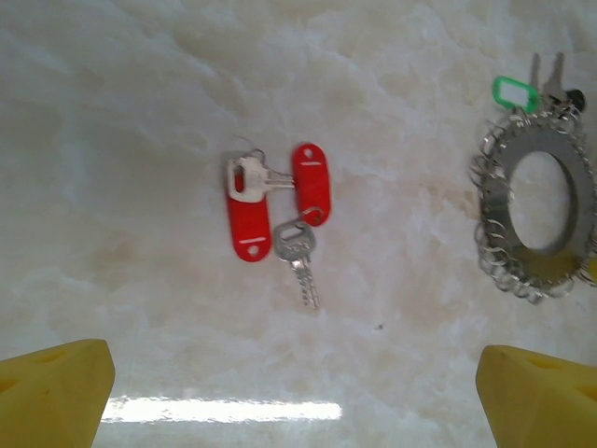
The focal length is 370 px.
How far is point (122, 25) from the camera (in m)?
0.175
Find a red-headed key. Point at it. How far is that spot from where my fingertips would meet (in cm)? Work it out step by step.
Where the fingertips would meet: at (295, 361), depth: about 9.4 cm
Red-headed key: at (310, 163), depth: about 21.4 cm
Ahead = object depth - fingertip depth = 21.4 - 9.4 = 12.0 cm
Right of the fingertips: about 1.0 cm
Down from the fingertips: about -7.1 cm
Total distance = sqrt(ahead^2 + right^2 + down^2) = sqrt(12.0^2 + 1.0^2 + (-7.1)^2) = 14.0 cm
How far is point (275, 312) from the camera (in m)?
0.210
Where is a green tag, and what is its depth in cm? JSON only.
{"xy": [510, 92], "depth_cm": 29.1}
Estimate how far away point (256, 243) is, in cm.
20.1
